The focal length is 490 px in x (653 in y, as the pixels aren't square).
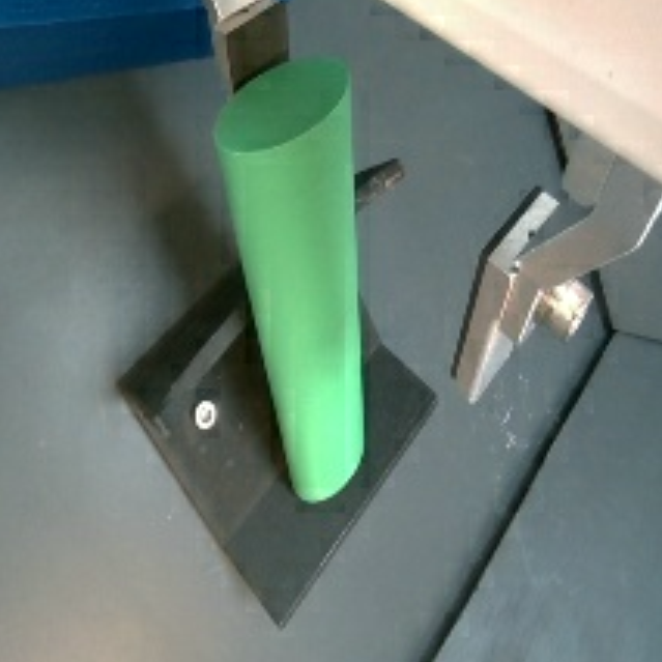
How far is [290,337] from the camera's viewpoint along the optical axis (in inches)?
6.55

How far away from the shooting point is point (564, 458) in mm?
364

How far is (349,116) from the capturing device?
141 mm

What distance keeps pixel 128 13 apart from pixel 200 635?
204 millimetres

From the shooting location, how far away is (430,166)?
0.306 meters

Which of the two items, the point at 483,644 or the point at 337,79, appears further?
the point at 483,644

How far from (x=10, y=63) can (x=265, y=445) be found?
6.11 inches

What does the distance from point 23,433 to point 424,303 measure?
0.219m

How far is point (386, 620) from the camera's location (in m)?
0.298

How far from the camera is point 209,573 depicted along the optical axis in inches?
9.30

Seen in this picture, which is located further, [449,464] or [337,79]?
[449,464]

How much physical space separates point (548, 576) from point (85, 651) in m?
0.284

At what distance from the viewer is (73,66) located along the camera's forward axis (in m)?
0.180

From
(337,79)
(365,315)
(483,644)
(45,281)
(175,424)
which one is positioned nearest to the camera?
(337,79)

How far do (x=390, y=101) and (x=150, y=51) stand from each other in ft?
0.478

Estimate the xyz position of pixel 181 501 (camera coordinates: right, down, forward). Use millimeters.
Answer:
(-70, 61, 228)

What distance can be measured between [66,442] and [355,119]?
191 millimetres

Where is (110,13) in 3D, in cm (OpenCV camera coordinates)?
(-7.2, -7.8, 15.9)

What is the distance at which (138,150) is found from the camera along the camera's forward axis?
214 mm

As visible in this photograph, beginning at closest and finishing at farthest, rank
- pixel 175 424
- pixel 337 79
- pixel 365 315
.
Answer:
pixel 337 79, pixel 175 424, pixel 365 315

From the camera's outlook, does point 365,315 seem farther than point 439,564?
No

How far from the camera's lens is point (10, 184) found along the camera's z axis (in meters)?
0.190

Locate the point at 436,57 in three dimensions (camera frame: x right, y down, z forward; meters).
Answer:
(0.067, -0.130, 0.307)
